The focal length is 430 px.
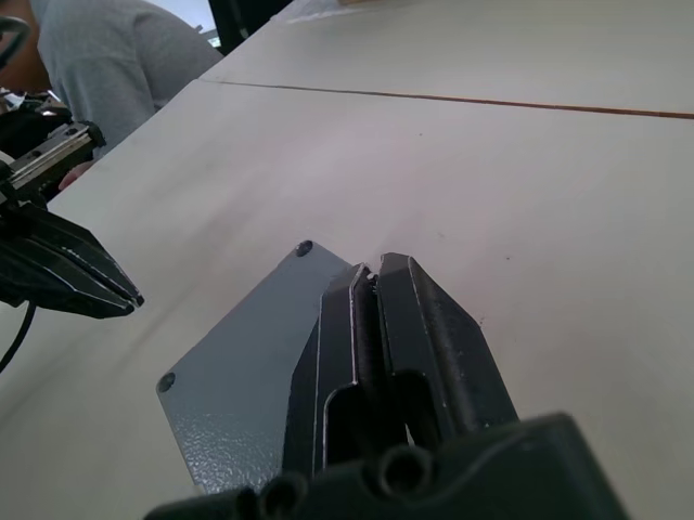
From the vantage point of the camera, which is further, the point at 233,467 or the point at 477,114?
the point at 477,114

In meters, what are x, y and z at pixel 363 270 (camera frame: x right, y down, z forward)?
(0.004, 0.004, 0.123)

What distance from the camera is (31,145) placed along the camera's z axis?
18.8 centimetres

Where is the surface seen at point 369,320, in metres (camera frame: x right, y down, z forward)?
(0.004, 0.013, 0.088)

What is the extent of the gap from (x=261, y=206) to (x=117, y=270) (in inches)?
4.17

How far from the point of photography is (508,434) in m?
0.050

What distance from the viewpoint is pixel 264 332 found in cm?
11.8

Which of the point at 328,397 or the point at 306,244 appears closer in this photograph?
the point at 328,397

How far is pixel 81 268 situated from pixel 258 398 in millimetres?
116

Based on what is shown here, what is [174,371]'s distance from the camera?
12.0 centimetres

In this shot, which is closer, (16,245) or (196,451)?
(196,451)

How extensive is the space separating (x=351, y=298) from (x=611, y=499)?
0.066 meters

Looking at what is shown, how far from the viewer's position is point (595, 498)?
0.041 meters

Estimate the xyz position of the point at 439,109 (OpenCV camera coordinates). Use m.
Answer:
(0.059, -0.096, 0.278)

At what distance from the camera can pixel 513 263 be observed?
6.70 inches

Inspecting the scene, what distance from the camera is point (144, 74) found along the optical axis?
0.762 metres

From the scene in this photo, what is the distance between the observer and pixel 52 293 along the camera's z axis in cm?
16.6

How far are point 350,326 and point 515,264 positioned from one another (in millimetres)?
107

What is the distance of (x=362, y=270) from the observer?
123 millimetres

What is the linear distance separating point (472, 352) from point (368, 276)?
5.8cm

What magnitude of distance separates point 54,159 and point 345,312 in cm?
16.4

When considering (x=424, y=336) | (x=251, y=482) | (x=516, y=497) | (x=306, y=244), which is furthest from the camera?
(x=306, y=244)

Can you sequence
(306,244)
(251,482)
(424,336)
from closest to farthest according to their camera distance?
(424,336) < (251,482) < (306,244)
